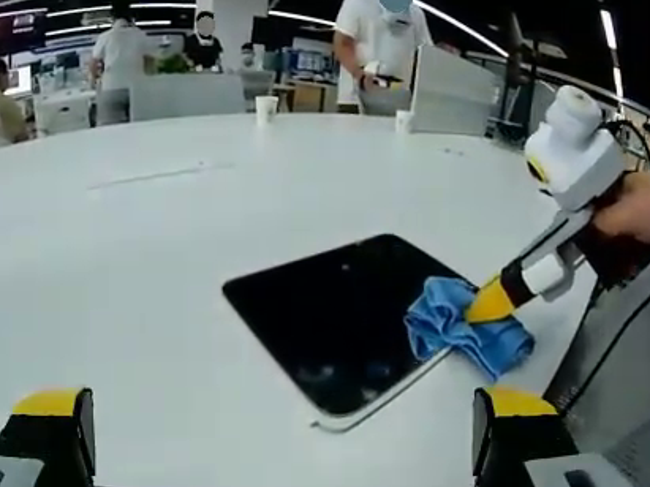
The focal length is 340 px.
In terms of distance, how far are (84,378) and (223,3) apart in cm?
541.8

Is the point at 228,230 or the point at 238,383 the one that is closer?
the point at 238,383

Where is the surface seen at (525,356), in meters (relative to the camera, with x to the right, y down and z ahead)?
(0.189, 0.099, 0.256)

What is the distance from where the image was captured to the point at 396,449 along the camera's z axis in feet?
0.57

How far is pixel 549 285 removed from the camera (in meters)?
0.20

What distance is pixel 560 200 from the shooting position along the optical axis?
195mm

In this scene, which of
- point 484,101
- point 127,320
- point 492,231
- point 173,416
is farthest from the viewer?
point 484,101

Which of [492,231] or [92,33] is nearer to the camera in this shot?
[492,231]

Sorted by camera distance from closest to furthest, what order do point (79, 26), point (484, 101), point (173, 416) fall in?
1. point (173, 416)
2. point (484, 101)
3. point (79, 26)

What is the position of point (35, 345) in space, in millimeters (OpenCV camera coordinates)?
(-223, 78, 179)

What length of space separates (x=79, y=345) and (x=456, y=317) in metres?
0.30

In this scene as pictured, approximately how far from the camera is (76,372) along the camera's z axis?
0.569ft

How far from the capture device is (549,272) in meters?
0.20

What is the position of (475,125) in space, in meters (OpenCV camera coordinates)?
(0.815, -0.627, 1.586)

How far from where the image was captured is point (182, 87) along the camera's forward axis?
105.0 centimetres

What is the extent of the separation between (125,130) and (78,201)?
60.1 cm

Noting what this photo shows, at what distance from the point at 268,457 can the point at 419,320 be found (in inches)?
6.34

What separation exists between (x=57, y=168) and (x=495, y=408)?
32.29 inches

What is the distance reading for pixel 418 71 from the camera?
1154mm

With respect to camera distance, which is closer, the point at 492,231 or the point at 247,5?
the point at 492,231

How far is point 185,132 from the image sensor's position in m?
0.84

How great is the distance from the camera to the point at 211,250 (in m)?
0.34

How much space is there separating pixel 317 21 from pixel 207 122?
201.69 inches
